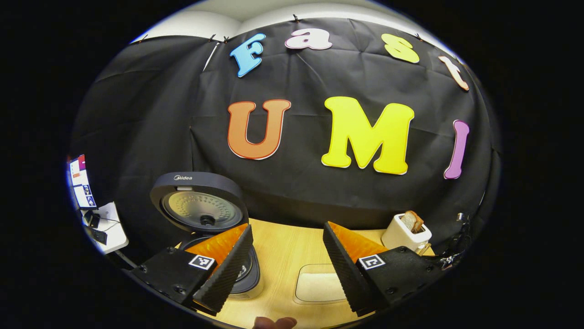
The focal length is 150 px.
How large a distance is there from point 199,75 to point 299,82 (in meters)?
0.67

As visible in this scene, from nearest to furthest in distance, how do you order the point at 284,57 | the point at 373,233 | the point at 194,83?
the point at 284,57, the point at 373,233, the point at 194,83

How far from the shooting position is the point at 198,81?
1.941ft

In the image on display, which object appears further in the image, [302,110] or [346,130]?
[302,110]

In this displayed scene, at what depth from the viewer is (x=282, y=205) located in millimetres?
591

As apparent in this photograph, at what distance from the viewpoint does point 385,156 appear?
409mm

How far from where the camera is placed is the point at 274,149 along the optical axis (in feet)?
1.83

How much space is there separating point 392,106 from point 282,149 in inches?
17.50

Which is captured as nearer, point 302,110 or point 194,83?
point 302,110

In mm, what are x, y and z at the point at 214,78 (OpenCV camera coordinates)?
(-440, -566, 591)

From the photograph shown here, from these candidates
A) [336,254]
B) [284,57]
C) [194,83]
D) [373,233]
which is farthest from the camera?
[194,83]

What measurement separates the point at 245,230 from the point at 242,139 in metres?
0.54

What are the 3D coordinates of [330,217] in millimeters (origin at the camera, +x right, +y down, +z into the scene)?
(164, 243, 550)

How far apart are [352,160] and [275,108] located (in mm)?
372

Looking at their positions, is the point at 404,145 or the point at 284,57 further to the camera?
the point at 284,57

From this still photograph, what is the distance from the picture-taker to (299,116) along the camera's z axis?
50.7cm

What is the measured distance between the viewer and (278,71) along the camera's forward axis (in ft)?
1.63

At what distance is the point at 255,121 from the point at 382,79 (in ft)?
1.77

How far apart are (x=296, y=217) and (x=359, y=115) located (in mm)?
523

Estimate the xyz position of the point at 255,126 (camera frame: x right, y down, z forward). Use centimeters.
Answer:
(-14.9, -19.0, 57.3)

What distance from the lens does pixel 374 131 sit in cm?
40.3

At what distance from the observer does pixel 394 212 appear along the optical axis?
1.478 feet

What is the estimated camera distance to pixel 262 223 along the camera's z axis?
23.82 inches
